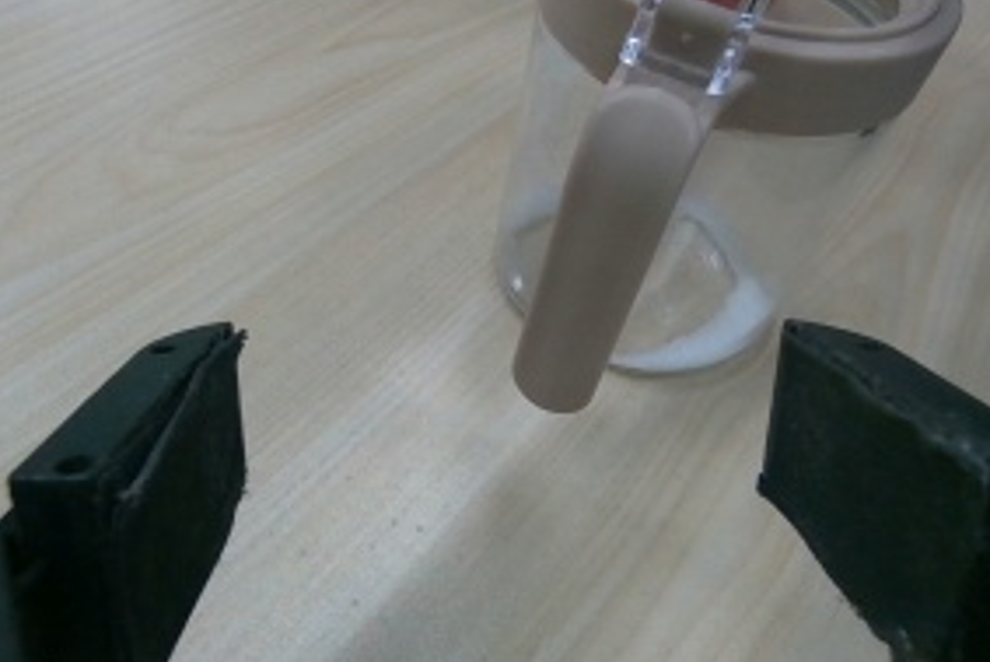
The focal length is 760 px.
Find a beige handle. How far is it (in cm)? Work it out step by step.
Location: (645, 127)
Opposite edges: (559, 223), (649, 262)
Apparent size = sqrt((649 - 559)^2 + (262 - 223)^2) = 98 px
Actual size ≈ 1.6 cm
Depth = focal length * actual size / apparent size = 760 * 1.6 / 98 = 12.4 cm
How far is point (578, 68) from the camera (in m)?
0.147
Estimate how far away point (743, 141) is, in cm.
14.1
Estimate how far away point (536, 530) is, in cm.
16.5
